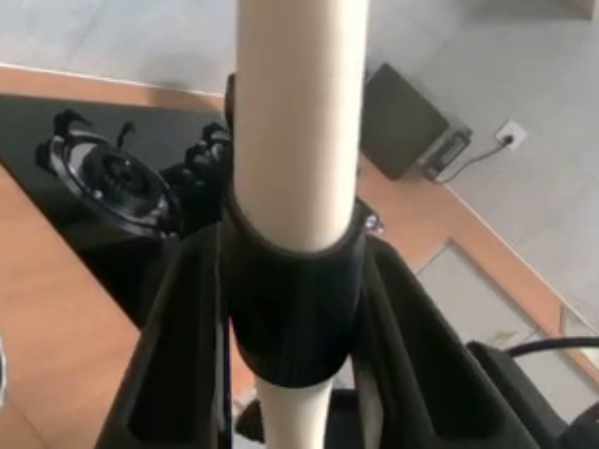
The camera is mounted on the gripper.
Query: depth from camera for pixel (14, 109)
(Unit: mm) No need to be exact. Number only.
Result: 754
Query: From where this photo was taken, how far away is pixel (47, 265) in mm? No need to be exact. Number only.
Result: 608
Query: Would you say pixel (389, 96) or pixel (26, 164) is farther from the camera?
Result: pixel (389, 96)
Query: how far away is pixel (537, 113) from pixel (47, 265)
(Unit: mm) No need to be exact. Number only.
Result: 1432
